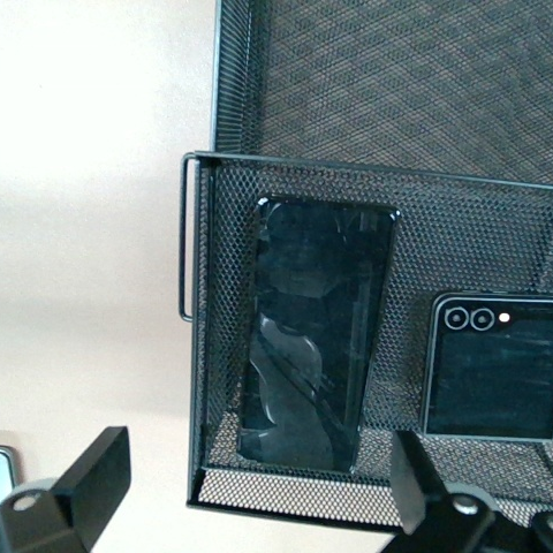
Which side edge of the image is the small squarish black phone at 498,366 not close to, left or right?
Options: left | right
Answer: left
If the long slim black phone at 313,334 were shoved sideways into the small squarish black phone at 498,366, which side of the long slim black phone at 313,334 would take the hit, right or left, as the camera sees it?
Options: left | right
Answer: right
